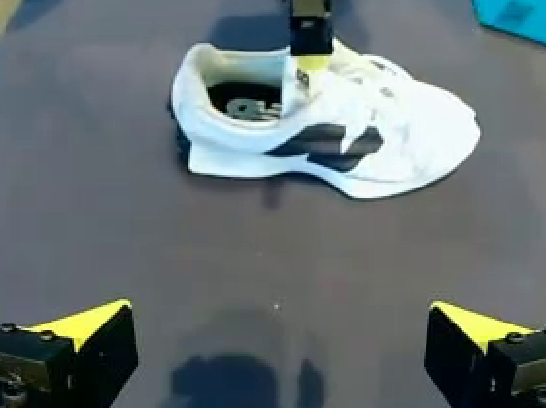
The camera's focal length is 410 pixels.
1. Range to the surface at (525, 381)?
0.066 m.
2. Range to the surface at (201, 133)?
0.325 m.
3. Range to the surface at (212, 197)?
0.379 m.
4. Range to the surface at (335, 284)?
0.360 m.
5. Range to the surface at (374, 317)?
0.352 m.
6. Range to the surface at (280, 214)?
0.377 m.
